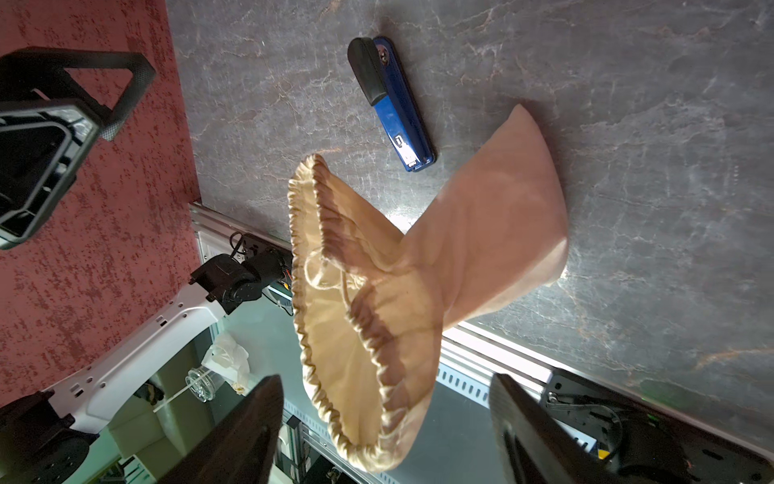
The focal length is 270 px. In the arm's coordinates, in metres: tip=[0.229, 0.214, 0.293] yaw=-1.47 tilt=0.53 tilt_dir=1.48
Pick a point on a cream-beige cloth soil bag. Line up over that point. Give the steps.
Cream-beige cloth soil bag: pixel (385, 288)
Where the gripper would land: (396, 372)
Offset right in the picture ≈ -0.020 m
Offset up in the picture ≈ 0.015 m
Picture right, in the arm's axes = (cos(yaw), sin(yaw)) = (cos(-1.47), sin(-1.47)) = (0.101, -0.995)
Picture up, in the arm's axes = (-sin(yaw), cos(yaw)) = (0.995, 0.101)
Move = offset right × picture right + offset up × picture up = -0.020 × (0.101, -0.995) + 0.015 × (0.995, 0.101) = (0.013, 0.021) m
Goal = tip + move = (0.229, 0.214) + (0.013, 0.021) = (0.242, 0.235) m
Length of the move = √(0.013² + 0.021²) = 0.025 m
Lined up before moving (within 0.02 m)? 0.025 ≥ 0.02, so no
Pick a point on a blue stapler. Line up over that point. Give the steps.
Blue stapler: pixel (372, 56)
Where the gripper would land: (396, 372)
Offset right in the picture ≈ -0.144 m
Offset up in the picture ≈ 0.145 m
Picture right, in the arm's axes = (cos(yaw), sin(yaw)) = (cos(-1.47), sin(-1.47)) = (0.101, -0.995)
Picture up, in the arm's axes = (-sin(yaw), cos(yaw)) = (0.995, 0.101)
Move = offset right × picture right + offset up × picture up = -0.144 × (0.101, -0.995) + 0.145 × (0.995, 0.101) = (0.130, 0.158) m
Goal = tip + move = (0.229, 0.214) + (0.130, 0.158) = (0.359, 0.372) m
Length of the move = √(0.130² + 0.158²) = 0.205 m
Lined up before moving (within 0.02 m)? 0.205 ≥ 0.02, so no
